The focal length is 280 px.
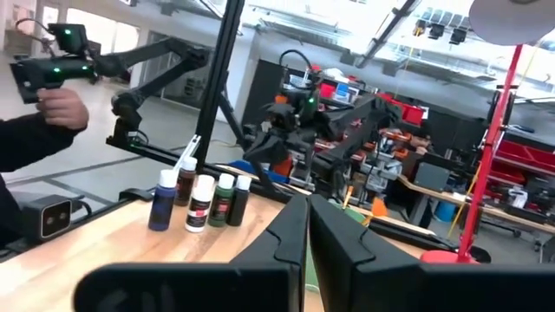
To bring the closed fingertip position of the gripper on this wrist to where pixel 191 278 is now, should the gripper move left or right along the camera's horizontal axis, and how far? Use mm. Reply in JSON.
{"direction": "left", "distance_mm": 22}

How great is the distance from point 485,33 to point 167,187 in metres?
0.613

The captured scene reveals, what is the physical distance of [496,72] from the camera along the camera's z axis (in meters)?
4.134

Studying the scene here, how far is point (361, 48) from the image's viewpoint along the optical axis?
4.310 metres

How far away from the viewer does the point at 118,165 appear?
9.667 ft

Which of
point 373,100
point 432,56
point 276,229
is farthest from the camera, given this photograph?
point 432,56

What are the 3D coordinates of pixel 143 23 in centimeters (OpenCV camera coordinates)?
(-213.6, -213.1, 443.4)

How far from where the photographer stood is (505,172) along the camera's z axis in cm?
342.4

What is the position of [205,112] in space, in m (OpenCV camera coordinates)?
(-0.192, -0.122, 0.745)

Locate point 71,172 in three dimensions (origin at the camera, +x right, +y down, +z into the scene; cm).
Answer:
(-187.2, 12.4, 253.1)

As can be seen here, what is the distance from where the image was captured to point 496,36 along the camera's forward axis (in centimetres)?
49.5

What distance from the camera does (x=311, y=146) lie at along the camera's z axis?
0.558 m

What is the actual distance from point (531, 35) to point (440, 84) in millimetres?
4412

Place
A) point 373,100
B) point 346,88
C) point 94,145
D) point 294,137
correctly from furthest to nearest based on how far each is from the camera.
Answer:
point 94,145, point 346,88, point 373,100, point 294,137

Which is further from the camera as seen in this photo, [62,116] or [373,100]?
[373,100]

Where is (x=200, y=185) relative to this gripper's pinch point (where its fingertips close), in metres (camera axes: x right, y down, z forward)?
(-0.142, 0.028, 0.370)

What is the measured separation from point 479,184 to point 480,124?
4.545 metres

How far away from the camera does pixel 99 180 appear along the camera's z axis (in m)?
2.510

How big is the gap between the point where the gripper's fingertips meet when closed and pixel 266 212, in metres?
0.563

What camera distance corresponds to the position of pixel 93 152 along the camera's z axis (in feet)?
10.111

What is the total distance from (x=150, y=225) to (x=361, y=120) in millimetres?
587

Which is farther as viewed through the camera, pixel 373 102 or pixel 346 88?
pixel 346 88

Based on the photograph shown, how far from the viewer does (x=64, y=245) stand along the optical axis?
14.64 inches

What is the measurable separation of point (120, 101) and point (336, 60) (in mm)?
4145

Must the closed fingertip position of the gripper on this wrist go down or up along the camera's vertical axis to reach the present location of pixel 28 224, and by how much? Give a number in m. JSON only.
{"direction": "down", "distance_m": 0.065}

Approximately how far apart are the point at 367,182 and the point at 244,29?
338.9 centimetres

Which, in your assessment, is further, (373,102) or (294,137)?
(373,102)
